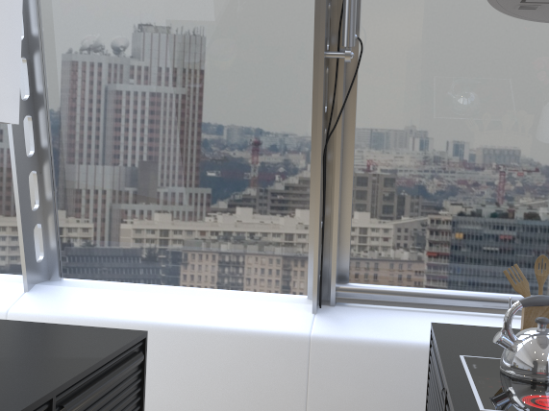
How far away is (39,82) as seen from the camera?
4.40 m

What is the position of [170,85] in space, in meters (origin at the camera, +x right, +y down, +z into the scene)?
(-0.53, -0.61, 4.33)

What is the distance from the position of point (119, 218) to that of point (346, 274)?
4.13 feet

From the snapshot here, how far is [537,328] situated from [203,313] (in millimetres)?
2118

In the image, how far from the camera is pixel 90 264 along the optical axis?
15.5 feet

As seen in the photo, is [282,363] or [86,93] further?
[86,93]

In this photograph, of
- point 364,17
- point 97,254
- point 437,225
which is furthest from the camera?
point 97,254

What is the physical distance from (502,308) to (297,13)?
178 cm

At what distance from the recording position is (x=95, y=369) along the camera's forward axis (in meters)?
2.32

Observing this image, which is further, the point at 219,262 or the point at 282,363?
the point at 219,262

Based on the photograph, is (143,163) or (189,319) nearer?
(189,319)

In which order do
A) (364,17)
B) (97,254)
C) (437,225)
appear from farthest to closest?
(97,254) > (437,225) > (364,17)

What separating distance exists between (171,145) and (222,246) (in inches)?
23.8

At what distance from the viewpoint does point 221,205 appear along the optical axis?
4.50 m

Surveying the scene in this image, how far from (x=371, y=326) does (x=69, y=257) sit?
5.70 ft

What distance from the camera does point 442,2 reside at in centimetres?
401

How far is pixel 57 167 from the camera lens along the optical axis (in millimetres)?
4568

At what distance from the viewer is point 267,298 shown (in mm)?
4512

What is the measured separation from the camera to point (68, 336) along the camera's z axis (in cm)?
266

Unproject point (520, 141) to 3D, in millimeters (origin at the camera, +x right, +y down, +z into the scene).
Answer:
(1194, -309, 4157)

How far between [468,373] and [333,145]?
6.64ft

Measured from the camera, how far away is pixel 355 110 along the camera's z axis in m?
4.21

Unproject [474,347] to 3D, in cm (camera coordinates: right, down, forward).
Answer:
(67, 47, 283)
